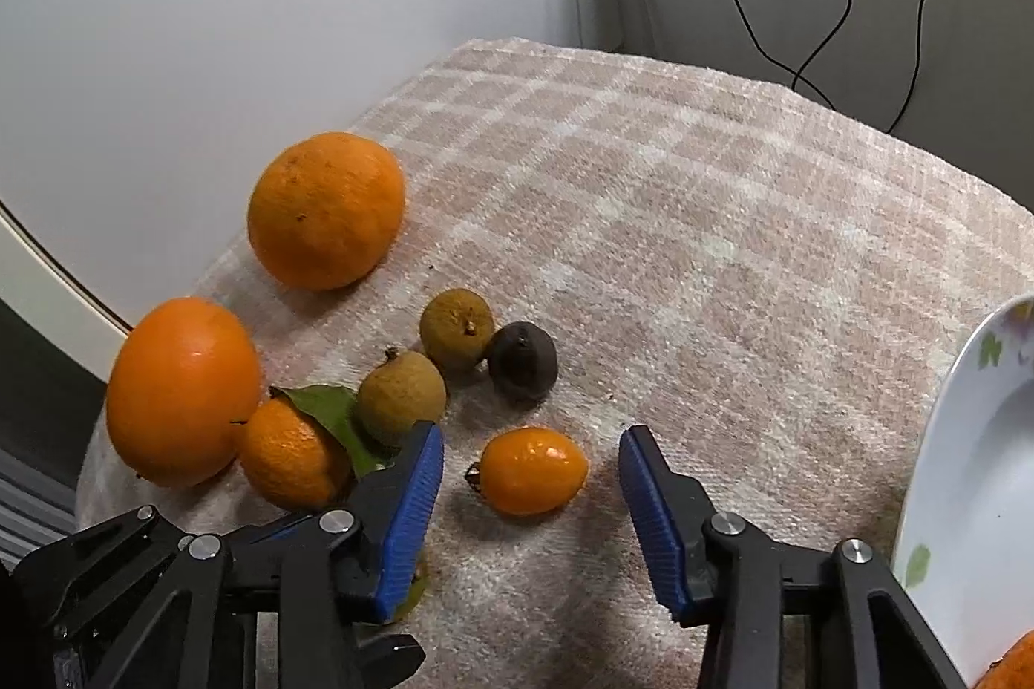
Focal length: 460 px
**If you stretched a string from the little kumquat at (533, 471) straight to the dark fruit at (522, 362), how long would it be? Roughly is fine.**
3 centimeters or so.

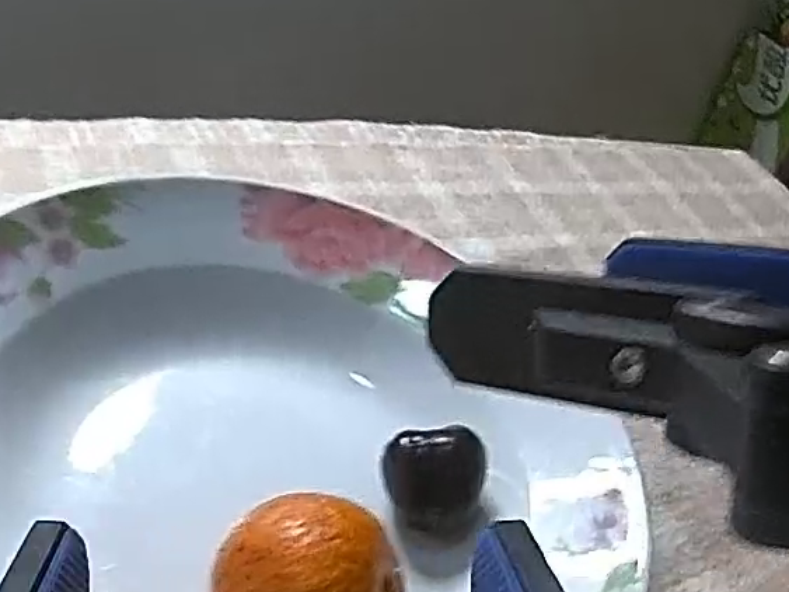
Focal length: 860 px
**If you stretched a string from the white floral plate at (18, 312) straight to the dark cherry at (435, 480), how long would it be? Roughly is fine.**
11 centimeters or so.

